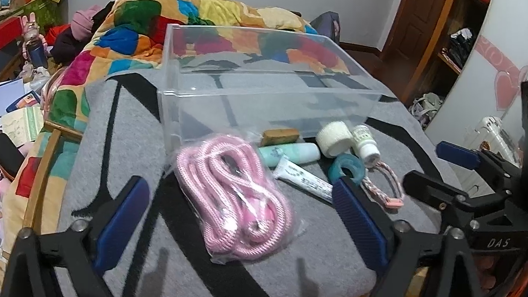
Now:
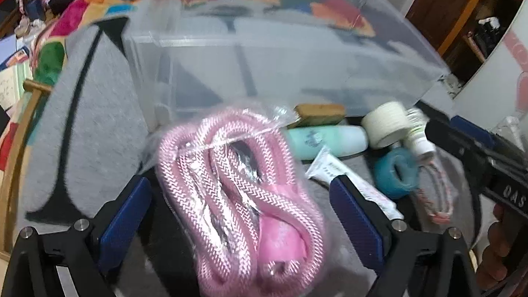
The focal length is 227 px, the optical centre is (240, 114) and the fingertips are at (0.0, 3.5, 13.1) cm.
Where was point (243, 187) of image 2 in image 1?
[230, 179]
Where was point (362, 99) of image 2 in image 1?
[318, 124]
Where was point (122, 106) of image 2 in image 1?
[146, 138]
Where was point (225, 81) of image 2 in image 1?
[214, 118]
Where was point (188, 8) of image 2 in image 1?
[182, 64]
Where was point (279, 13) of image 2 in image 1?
[257, 64]
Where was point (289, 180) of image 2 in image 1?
[260, 176]
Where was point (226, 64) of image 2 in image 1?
[215, 107]
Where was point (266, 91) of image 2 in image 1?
[244, 123]
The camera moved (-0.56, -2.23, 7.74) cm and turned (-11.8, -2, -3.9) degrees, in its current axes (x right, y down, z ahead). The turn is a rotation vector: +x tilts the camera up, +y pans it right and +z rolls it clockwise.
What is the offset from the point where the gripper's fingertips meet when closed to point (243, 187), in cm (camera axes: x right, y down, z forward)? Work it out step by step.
Same point in image 1: (230, 179)
Lens distortion: small
Without the rotation = (230, 179) rotated by (11.8, 2, 3.9) degrees = (235, 130)
Parallax in y = 130 - 187 = -57 px
Pixels from centre = 130 - 114 = 16 px
Depth = (focal length × move down - pixels from centre × move ahead) / parallax = (227 × (-2.23) - 16 × 7.74) / (-57) = (-506.21 - 123.84) / (-57) = -630.05 / (-57) = 11.1 cm
Right of the camera = (x - centre x) × depth / focal length = (243 - 240) × 11.1 / 227 = 0.1 cm
Down from the camera = (y - centre y) × depth / focal length = (187 - 114) × 11.1 / 227 = 3.6 cm
Offset = (right, down, depth) - fingertips = (0.1, 3.6, 11.1) - (0.0, 3.5, 13.1) = (0.1, 0.1, -2.0) cm
Would the fingertips close on that exact spot? yes
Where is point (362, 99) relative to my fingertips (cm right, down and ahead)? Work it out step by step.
Same point in image 1: (318, 124)
Lens distortion: too large to triangulate
Depth ≈ 16.3 cm
Right of the camera ≈ 9.8 cm
Down from the camera ≈ -1.2 cm
Offset = (right, down, depth) - fingertips = (9.8, -1.2, 16.3) - (0.0, 3.5, 13.1) = (9.8, -4.7, 3.2) cm
Would the fingertips close on that exact spot? no
